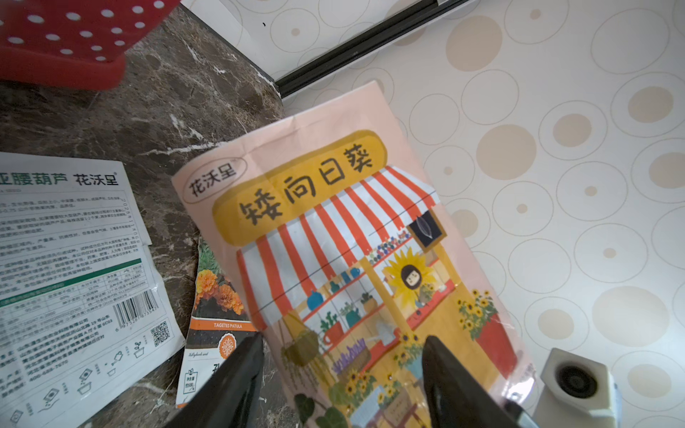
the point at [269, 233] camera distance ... 4in
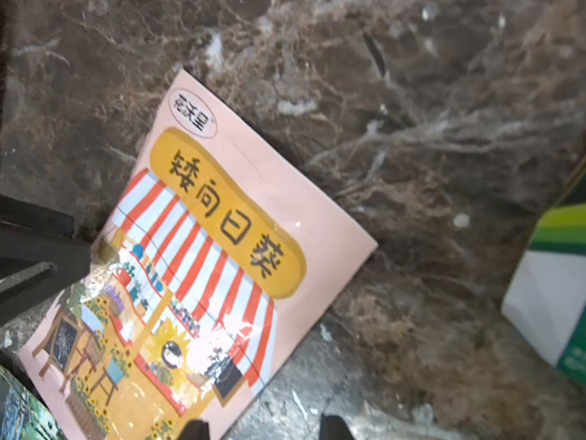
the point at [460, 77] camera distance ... 5in
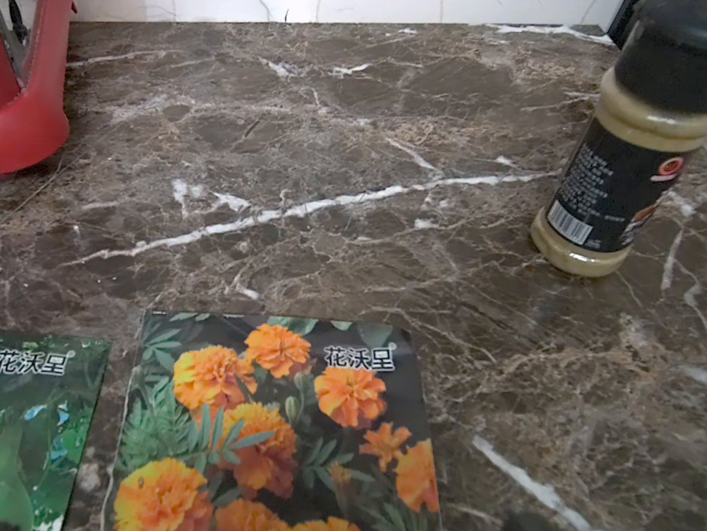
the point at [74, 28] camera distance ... 13in
